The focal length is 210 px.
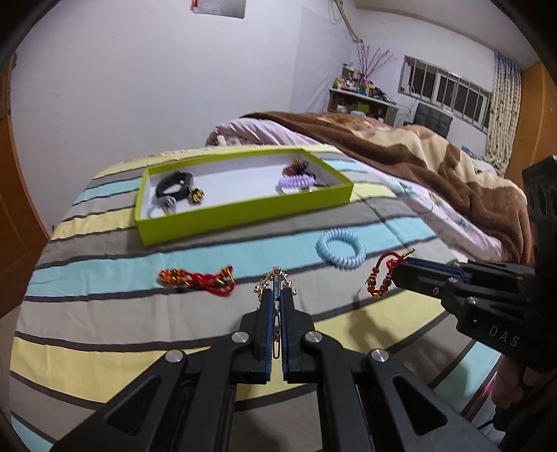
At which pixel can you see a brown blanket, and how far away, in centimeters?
(418,156), 62.8 centimeters

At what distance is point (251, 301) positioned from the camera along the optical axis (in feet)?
0.560

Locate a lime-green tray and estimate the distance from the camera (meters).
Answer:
(244, 215), 0.231 meters

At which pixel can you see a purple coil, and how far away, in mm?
[296, 180], 306 mm

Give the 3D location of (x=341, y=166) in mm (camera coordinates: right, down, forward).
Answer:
(132, -145, 398)

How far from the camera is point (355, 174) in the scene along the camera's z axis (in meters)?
0.380

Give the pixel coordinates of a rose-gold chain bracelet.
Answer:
[275, 283]

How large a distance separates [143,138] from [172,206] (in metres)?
1.105

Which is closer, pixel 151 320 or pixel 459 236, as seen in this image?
pixel 151 320

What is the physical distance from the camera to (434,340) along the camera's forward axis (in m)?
0.143

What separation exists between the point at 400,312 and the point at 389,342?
0.036 meters

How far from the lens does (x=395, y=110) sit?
1851 mm

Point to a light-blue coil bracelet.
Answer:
(341, 248)

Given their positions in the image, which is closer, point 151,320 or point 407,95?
point 151,320

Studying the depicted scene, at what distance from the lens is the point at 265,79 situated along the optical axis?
1.320m

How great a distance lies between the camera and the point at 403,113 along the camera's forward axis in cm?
185.0

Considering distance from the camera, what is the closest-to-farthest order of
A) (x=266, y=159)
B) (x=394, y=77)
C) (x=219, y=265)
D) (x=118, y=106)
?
(x=219, y=265) < (x=266, y=159) < (x=118, y=106) < (x=394, y=77)

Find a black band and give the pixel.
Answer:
(174,182)

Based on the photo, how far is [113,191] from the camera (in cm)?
28.1

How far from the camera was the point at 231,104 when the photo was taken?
126.6 cm

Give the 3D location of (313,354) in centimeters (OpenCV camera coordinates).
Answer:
(1.4, 4.3, 7.1)

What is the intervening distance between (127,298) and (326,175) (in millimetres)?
317

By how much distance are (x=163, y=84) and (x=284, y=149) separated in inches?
42.70
